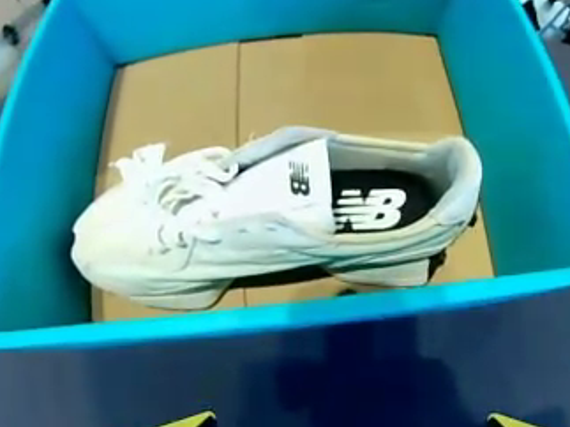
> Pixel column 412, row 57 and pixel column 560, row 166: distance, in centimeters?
Around 21.6 cm.
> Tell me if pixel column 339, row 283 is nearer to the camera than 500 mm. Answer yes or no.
Yes.
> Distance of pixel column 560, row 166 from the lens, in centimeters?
Around 18.5 cm.
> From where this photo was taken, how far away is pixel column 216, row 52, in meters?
Around 0.365 m.
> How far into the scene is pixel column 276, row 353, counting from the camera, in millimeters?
Around 274 mm.
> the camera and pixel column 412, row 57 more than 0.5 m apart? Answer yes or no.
No.
